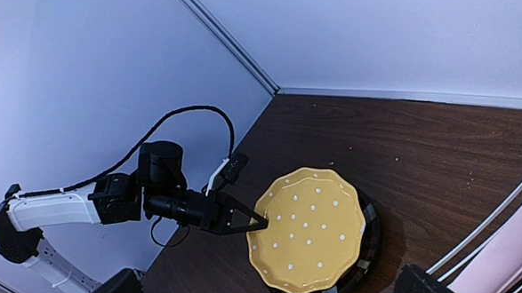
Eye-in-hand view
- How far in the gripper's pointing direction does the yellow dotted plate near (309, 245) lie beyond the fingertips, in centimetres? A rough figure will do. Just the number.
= 26
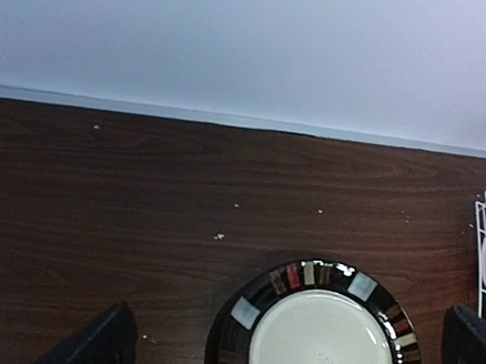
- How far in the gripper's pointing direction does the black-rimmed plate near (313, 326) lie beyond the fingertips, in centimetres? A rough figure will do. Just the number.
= 18
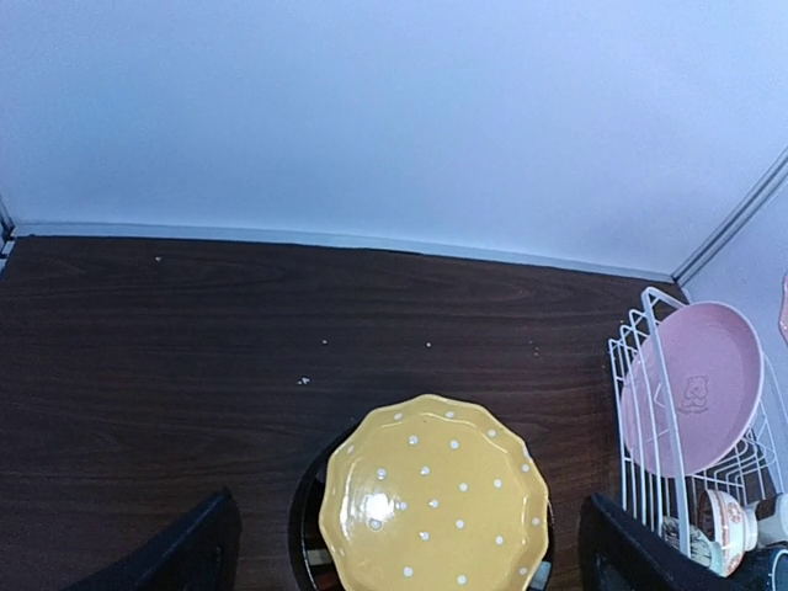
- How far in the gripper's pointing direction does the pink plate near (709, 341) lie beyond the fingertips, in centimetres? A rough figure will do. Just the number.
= 26
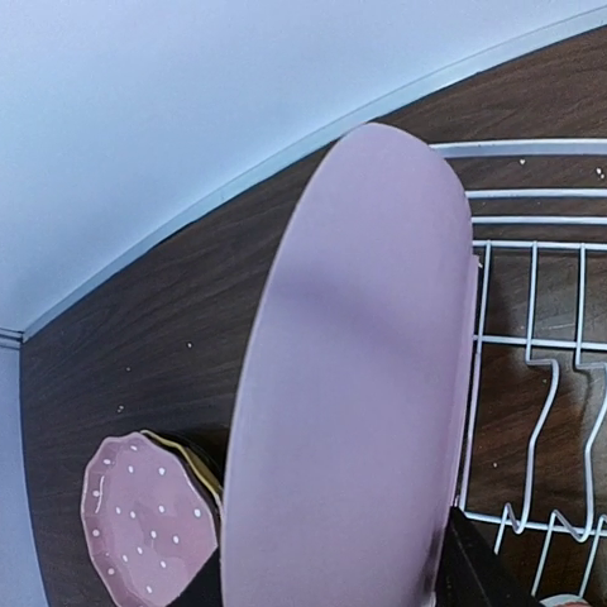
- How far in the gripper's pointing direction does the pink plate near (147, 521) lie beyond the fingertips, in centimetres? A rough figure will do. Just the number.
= 15
